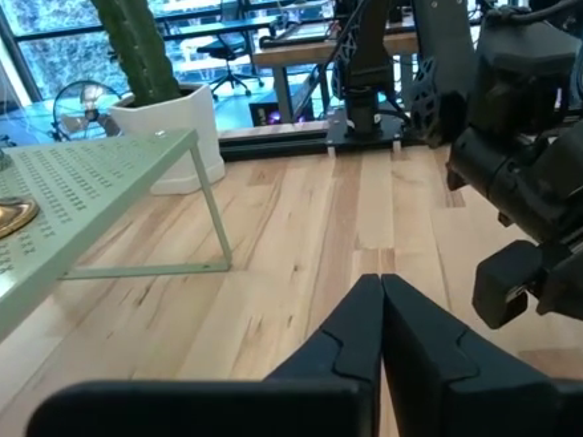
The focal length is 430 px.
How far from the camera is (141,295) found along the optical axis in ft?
1.567

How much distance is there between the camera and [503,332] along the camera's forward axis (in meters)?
0.330

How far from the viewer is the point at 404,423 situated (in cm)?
7.8

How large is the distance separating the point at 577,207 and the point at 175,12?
448.1 centimetres

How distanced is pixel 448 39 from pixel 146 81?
1.494ft

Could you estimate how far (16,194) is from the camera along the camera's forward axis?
344 millimetres

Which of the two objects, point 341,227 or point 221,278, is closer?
point 221,278

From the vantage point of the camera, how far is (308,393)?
0.035 meters

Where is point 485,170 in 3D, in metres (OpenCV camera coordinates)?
(0.149, -0.037, 0.315)

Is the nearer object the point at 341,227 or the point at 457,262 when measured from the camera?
the point at 457,262

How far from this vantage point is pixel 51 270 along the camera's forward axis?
23.9 cm

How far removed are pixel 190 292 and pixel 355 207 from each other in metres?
0.231

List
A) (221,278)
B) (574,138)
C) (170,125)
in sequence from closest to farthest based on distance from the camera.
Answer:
1. (574,138)
2. (221,278)
3. (170,125)

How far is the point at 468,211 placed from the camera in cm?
50.0

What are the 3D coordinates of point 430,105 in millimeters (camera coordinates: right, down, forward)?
(116, -94, 347)

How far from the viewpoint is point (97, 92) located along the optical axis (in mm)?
4231

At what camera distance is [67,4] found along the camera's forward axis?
4.241 metres

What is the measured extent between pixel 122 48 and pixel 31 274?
19.48 inches

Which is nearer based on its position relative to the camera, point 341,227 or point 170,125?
point 341,227

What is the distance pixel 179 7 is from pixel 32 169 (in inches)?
167.22

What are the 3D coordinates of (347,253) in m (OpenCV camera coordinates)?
(0.063, 0.039, 0.474)

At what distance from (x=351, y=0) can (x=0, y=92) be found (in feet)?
16.794

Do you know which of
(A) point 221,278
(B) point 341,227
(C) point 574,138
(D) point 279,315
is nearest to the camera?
(C) point 574,138
